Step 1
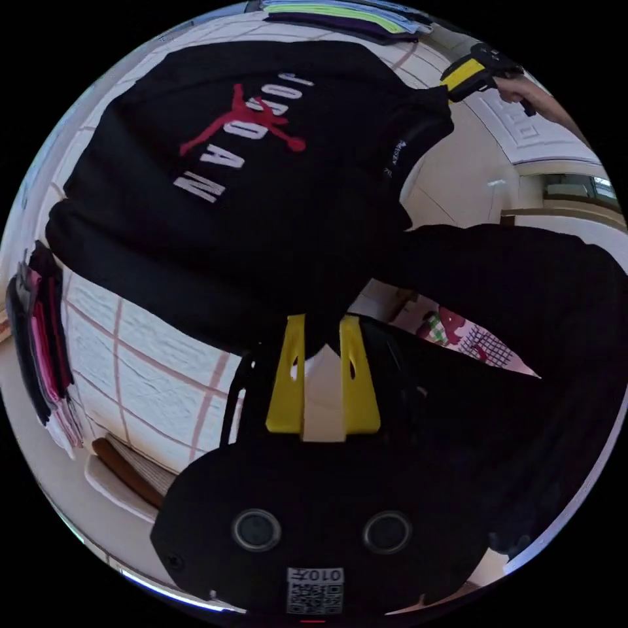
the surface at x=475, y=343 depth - 23 inches
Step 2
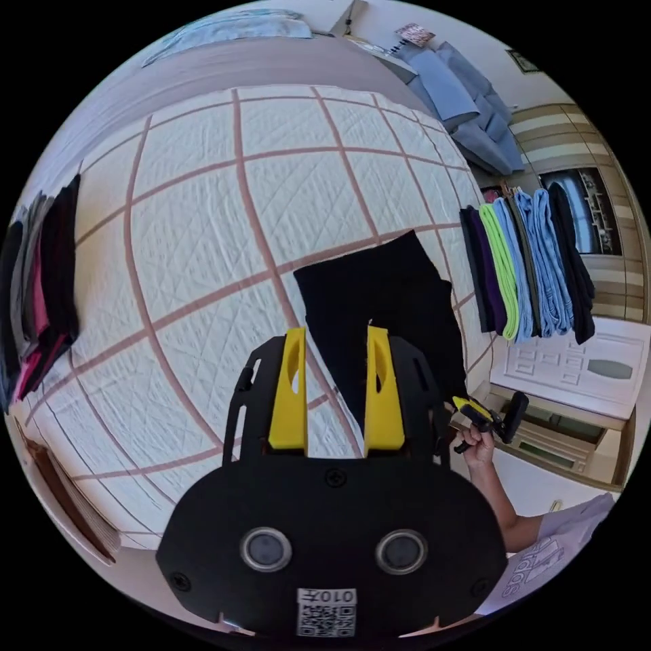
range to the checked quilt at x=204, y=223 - 7 inches
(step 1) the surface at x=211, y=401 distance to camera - 9 inches
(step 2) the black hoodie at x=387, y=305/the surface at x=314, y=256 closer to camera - The surface at x=314, y=256
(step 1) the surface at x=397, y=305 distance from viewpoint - 33 inches
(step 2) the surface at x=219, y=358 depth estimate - 8 inches
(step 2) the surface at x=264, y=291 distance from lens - 8 inches
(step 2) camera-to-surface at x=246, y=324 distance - 8 inches
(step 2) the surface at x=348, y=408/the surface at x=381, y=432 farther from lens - The surface at x=348, y=408
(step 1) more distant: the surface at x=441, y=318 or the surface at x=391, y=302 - The surface at x=391, y=302
